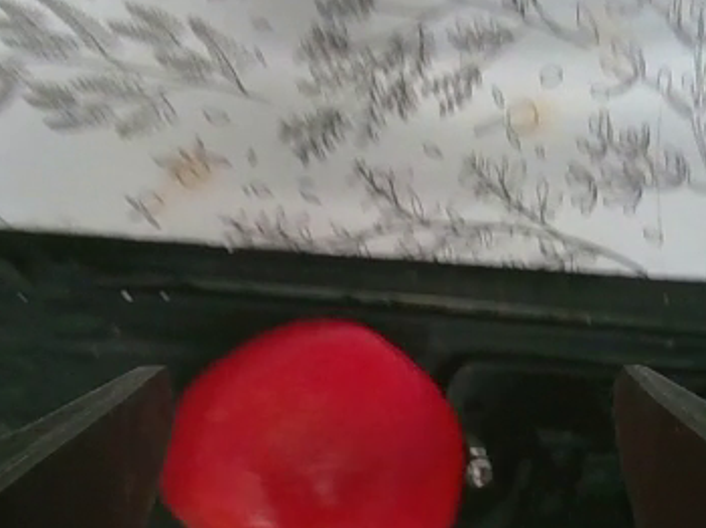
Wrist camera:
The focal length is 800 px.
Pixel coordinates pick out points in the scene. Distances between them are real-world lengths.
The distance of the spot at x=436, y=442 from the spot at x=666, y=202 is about 105 mm.
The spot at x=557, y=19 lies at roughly 219 mm from the camera.
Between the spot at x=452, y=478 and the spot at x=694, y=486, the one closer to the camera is the spot at x=694, y=486.
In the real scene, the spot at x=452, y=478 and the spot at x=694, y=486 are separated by 114 mm, point to point.
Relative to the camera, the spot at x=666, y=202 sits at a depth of 240 mm.
